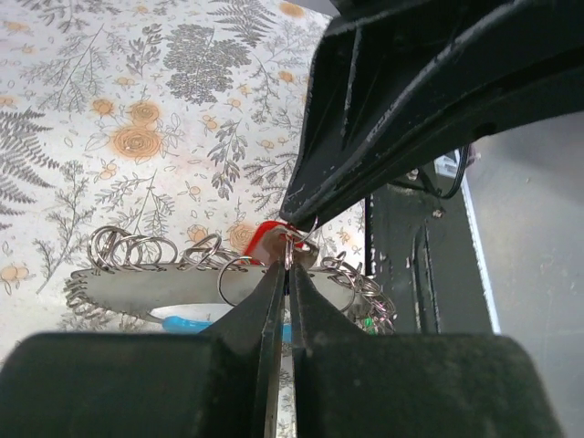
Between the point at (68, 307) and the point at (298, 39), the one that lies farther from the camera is the point at (298, 39).
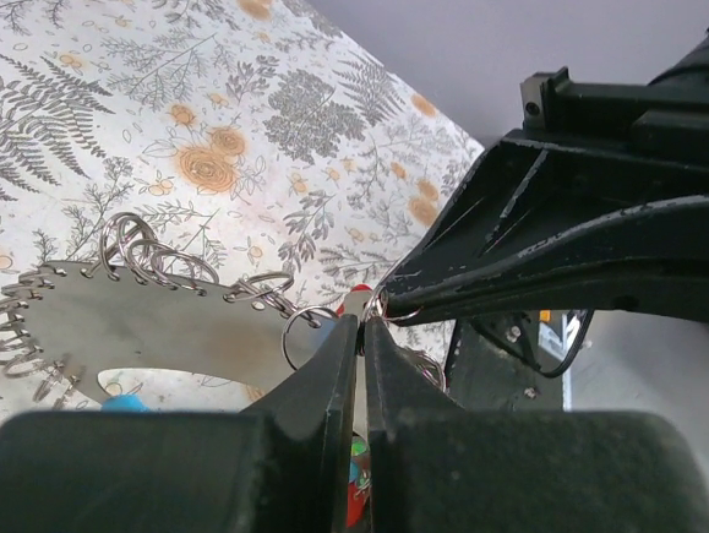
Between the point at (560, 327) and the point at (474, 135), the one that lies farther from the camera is the point at (474, 135).
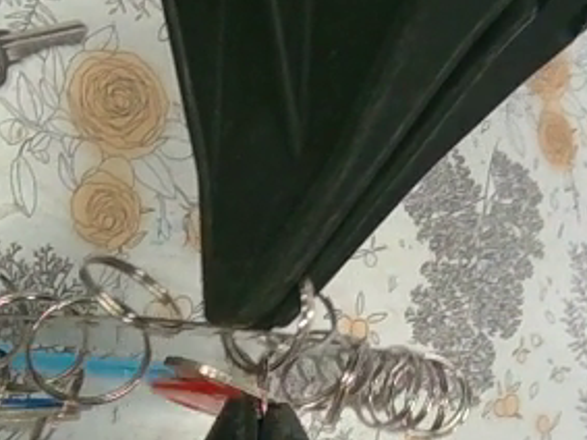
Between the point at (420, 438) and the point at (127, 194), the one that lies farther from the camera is the point at (420, 438).
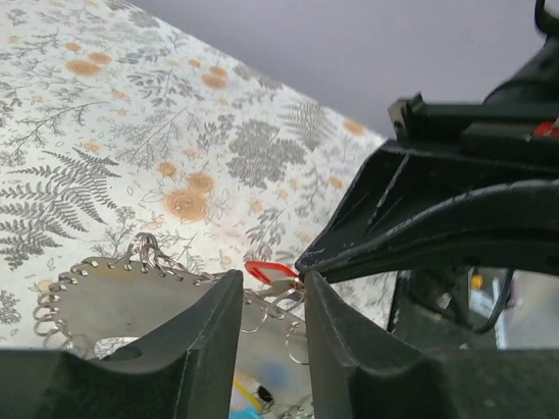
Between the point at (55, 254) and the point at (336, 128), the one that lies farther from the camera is the point at (336, 128).
